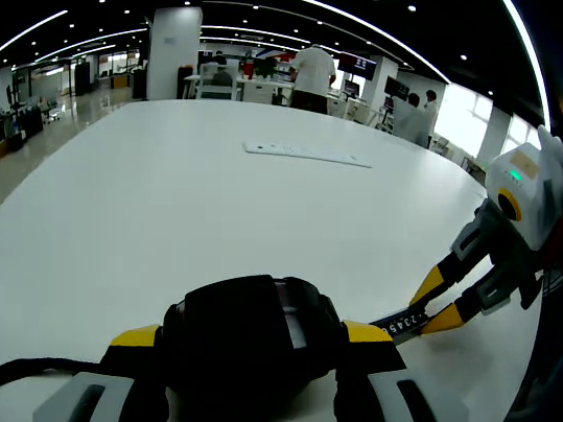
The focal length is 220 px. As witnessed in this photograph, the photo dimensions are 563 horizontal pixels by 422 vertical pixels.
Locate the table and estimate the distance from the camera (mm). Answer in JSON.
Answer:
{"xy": [148, 194], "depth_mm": 230}

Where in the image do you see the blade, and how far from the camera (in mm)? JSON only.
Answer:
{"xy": [403, 321], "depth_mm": 158}

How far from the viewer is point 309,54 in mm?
2180

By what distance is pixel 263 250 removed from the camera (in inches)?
8.06

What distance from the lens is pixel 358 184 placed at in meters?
0.367

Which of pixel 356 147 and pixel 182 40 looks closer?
pixel 356 147

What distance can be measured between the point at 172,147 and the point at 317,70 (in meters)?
2.572

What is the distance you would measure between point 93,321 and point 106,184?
0.652ft

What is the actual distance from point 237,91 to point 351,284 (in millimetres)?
2931

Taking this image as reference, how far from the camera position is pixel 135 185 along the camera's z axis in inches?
9.40

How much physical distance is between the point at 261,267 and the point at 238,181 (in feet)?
0.470

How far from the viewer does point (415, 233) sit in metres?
0.287

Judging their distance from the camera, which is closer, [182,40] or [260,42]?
[182,40]

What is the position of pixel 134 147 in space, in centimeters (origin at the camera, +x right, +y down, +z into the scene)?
(-26.2, -11.7, 32.2)

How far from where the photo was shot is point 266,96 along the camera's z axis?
9.456 feet

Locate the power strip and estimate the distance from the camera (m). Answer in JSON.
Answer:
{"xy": [307, 153], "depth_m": 0.429}

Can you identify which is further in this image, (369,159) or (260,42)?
(260,42)

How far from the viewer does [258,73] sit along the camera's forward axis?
2.958 meters

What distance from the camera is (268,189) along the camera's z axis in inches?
11.41

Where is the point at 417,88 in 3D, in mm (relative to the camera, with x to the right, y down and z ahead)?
(3886, -3434, 4649)

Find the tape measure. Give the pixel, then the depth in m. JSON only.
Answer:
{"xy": [241, 314], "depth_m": 0.067}
